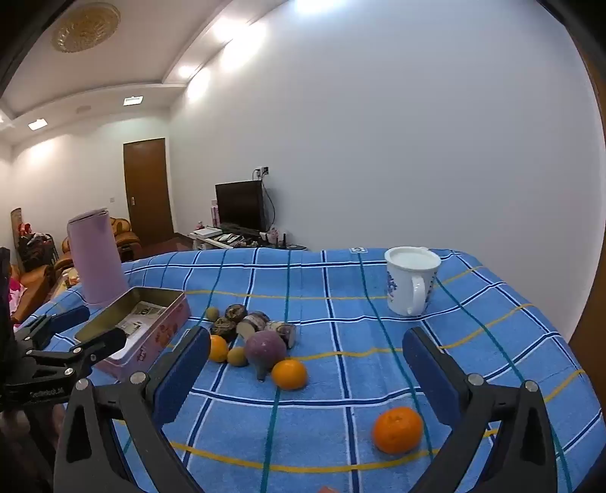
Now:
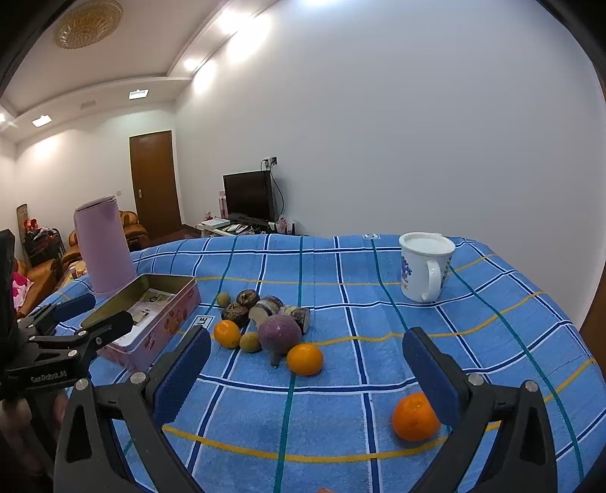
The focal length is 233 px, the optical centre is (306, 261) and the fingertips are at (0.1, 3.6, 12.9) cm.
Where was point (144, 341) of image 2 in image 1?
[136, 354]
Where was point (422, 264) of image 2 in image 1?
[407, 279]
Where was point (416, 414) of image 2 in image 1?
[397, 428]
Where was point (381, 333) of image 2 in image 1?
[365, 348]
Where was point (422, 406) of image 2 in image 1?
[403, 420]
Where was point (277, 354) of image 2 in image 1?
[263, 369]
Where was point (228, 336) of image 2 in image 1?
[216, 351]
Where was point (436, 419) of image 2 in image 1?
[418, 431]
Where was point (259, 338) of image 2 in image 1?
[245, 354]
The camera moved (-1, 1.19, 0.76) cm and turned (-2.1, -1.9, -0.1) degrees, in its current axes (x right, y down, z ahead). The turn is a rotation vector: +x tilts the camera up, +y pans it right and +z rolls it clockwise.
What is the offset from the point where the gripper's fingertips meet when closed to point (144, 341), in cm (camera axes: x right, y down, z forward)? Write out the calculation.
Same point in image 1: (136, 354)
Lens distortion: too large to triangulate
Depth ≈ 23.8 cm
Right of the camera ≈ -21.1 cm
Down from the camera ≈ 10.5 cm
Offset = (right, down, depth) - fingertips = (-21.1, 10.5, 23.8) - (0.1, 3.6, 12.9) = (-21.2, 6.9, 10.9) cm
Between the fingers? no
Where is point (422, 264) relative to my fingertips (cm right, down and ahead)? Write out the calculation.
Same point in image 1: (407, 279)
Lens distortion: small
Without the rotation = (407, 279) rotated by (2.1, 1.9, 0.1) degrees = (416, 271)
Disparity in y = 271 - 264 = 7 px, too small to triangulate
Depth ≈ 32.5 cm
Right of the camera ≈ 17.9 cm
Down from the camera ≈ 0.4 cm
Offset = (right, down, depth) - fingertips = (17.9, 0.4, 32.5) - (0.1, 3.6, 12.9) = (17.8, -3.2, 19.6) cm
Between the fingers? no
